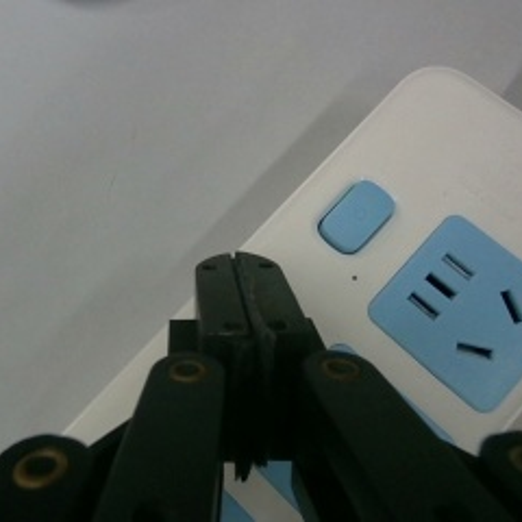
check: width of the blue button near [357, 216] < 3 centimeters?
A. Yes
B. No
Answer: A
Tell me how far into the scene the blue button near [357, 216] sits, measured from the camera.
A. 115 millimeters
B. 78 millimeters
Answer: A
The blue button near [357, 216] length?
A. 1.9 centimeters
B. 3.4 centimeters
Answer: A
